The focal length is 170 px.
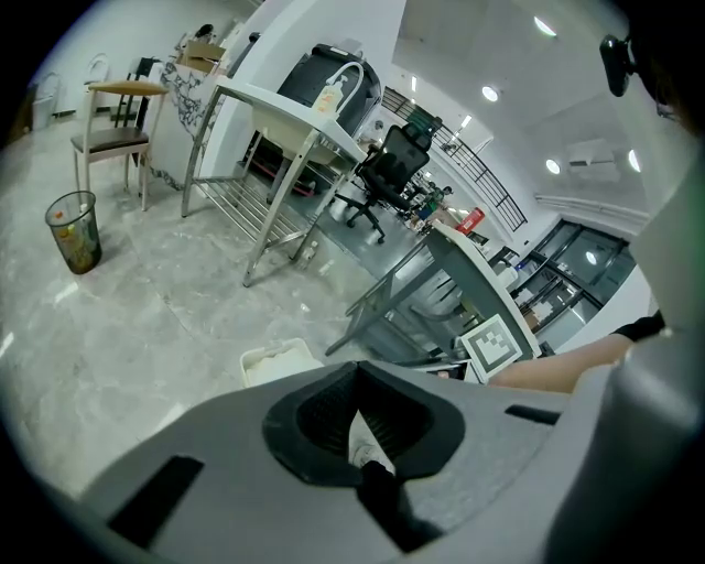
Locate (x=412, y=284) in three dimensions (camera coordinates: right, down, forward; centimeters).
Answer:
(19.3, 1.9, 54.2)

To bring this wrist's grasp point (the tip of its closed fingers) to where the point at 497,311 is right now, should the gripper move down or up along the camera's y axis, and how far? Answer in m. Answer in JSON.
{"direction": "down", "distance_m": 0.057}

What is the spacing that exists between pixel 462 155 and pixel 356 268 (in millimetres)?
6646

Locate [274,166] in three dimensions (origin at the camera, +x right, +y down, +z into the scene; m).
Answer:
(-0.570, -0.798, 0.986)

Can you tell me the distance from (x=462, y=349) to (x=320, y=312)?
0.865 meters

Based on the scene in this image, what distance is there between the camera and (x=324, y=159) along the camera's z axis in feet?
2.145

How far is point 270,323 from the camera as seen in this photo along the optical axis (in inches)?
29.02

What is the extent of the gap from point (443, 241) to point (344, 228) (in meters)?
0.879

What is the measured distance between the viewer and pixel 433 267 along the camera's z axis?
0.492 metres

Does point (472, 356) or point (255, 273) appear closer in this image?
point (472, 356)

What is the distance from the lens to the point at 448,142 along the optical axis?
444.7 cm

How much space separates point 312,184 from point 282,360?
121.1 centimetres

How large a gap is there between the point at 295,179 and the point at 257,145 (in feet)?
2.580

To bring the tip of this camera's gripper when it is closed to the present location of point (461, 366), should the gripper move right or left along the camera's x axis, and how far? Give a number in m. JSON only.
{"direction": "right", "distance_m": 0.132}

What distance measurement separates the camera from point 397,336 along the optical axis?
94.7 centimetres

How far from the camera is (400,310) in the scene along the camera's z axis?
0.711 m

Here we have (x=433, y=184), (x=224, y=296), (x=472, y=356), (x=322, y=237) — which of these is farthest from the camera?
(x=433, y=184)

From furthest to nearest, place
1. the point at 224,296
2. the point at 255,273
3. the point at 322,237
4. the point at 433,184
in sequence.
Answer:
the point at 433,184 > the point at 322,237 > the point at 255,273 > the point at 224,296

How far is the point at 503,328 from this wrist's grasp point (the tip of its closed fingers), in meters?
0.198

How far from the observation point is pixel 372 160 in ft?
4.760

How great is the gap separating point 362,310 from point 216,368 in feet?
2.451

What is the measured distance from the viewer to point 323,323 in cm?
94.2

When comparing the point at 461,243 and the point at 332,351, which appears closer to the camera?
the point at 461,243

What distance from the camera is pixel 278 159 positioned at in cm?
98.0

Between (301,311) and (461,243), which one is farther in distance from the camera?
(301,311)

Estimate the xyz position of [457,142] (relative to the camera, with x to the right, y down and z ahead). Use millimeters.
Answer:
(3647, -4860, 4367)

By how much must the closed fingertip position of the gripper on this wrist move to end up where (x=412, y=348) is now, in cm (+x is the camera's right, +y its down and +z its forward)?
(34.4, 37.5, 83.9)
